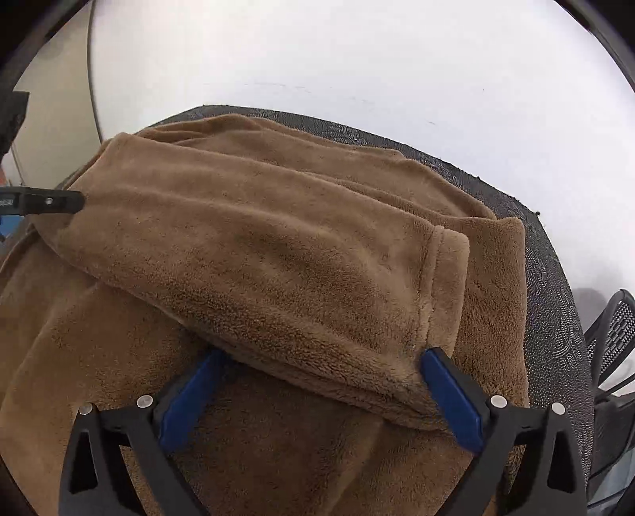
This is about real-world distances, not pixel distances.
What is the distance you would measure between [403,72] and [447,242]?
13.18 inches

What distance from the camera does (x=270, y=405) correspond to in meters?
0.100

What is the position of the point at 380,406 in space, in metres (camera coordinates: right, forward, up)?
(0.026, 0.095, -0.059)

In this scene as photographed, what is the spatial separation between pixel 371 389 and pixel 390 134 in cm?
40.5

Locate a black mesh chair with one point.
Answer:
(611,330)

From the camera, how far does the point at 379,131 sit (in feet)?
1.197

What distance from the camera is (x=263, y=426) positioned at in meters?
0.094

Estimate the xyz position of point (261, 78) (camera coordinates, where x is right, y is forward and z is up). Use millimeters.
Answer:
(-115, 353, 376)

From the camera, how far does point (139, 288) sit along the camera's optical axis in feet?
0.293

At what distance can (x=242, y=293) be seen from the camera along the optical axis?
0.094 m

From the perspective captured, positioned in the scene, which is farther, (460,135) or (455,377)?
(460,135)

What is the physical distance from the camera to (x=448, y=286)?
0.119 meters

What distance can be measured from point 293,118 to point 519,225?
1.210 feet

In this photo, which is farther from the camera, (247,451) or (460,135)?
(460,135)

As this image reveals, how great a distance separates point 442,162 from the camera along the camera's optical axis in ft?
1.079

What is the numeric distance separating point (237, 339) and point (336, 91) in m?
0.424

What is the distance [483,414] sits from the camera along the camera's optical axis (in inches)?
2.21

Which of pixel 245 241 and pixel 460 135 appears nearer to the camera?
pixel 245 241
